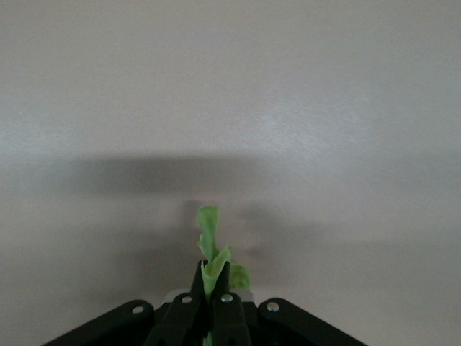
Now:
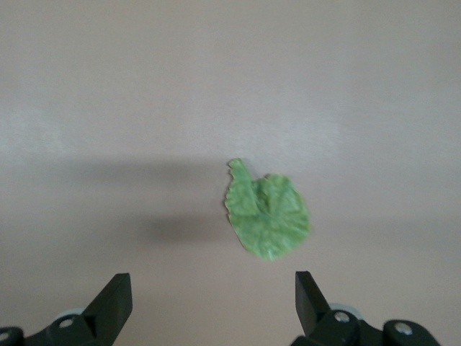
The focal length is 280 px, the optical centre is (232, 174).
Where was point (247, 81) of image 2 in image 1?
[193, 14]
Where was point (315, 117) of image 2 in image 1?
[319, 75]
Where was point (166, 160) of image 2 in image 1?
[54, 160]
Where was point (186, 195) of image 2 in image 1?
[92, 222]
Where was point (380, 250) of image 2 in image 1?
[448, 314]
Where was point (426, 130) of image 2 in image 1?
out of view
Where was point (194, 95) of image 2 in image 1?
[99, 43]
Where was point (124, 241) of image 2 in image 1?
out of view
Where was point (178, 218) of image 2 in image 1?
[82, 261]
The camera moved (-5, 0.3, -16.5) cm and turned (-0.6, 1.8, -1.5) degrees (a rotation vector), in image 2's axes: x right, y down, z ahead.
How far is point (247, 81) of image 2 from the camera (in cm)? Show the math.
Same point in image 1: (193, 14)
Lens distortion: small
With the camera's turn undone = (193, 14) rotated by (0.6, -1.8, 1.5) degrees = (188, 8)
Disparity in y = 8 - 81 = -73 px
Pixels from centre = 8 - 174 = -166 px
Depth = (focal length × move down - pixels from centre × move ahead) / disparity = (280 × 0.3 - (-166) × (-16.5)) / (-73) = (84 - 2739) / (-73) = -2655 / (-73) = 36.4 cm
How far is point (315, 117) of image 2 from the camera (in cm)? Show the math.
Same point in image 1: (319, 75)
Lens distortion: small
With the camera's turn undone = (319, 75) rotated by (0.6, -1.8, 1.5) degrees = (312, 75)
Disparity in y = 75 - 117 = -42 px
Pixels from centre = 75 - 174 = -99 px
Depth = (focal length × move down - pixels from centre × move ahead) / disparity = (280 × 0.3 - (-99) × (-16.5)) / (-42) = (84 - 1633.5) / (-42) = -1549.5 / (-42) = 36.9 cm
